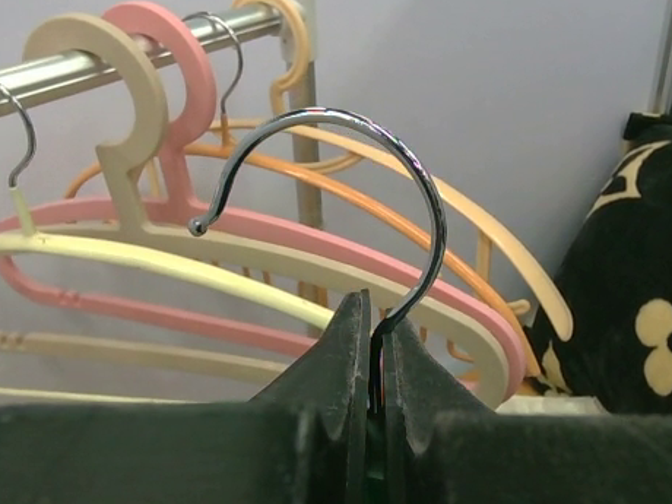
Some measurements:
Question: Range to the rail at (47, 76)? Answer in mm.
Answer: Approximately 271 millimeters.

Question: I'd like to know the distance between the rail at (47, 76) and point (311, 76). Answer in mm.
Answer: roughly 183 millimeters

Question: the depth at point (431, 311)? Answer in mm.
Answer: Close to 291 millimeters.

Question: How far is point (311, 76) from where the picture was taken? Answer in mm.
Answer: The depth is 405 millimeters.

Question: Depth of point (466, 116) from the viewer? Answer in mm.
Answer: The camera is 668 millimeters from point (466, 116).

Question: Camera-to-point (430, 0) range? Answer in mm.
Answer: Looks like 587 millimeters.

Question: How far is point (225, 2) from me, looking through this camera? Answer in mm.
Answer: Looks like 519 millimeters.

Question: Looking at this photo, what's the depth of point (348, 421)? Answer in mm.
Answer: Somewhere near 74 millimeters.

